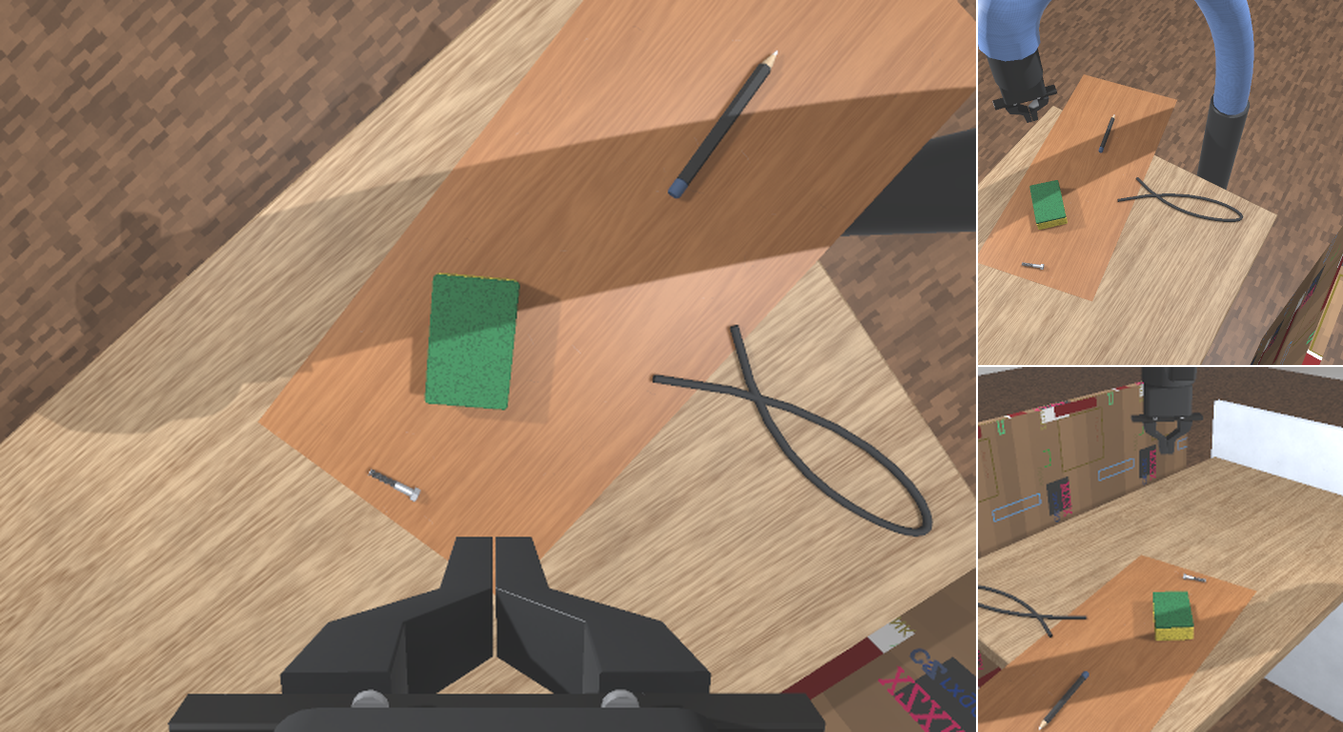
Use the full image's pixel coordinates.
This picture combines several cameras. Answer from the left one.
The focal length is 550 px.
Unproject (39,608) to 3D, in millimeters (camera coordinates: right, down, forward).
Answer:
(-353, 192, 434)

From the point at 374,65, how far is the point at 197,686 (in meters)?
0.939

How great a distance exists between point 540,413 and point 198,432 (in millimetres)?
252

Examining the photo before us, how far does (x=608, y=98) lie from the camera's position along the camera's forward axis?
0.360 m

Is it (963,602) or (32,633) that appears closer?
(32,633)

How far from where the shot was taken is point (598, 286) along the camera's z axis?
385mm

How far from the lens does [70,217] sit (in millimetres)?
1008

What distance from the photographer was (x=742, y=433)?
0.410m

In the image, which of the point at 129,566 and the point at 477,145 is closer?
the point at 477,145

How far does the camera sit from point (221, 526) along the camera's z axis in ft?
1.380

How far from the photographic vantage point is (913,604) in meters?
0.441

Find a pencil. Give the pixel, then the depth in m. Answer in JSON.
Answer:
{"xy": [722, 127], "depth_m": 0.356}

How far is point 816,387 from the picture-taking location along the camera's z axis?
40.3 cm

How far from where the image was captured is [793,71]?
35.8cm

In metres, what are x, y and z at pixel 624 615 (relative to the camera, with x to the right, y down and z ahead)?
(0.023, 0.043, 0.094)

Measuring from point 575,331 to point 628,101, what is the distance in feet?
0.509

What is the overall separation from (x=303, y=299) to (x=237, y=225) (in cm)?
74.3

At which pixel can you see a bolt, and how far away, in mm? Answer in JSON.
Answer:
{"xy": [397, 485], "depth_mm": 407}

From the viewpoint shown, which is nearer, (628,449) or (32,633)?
(628,449)

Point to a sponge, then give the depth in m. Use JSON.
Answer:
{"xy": [471, 341], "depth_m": 0.362}
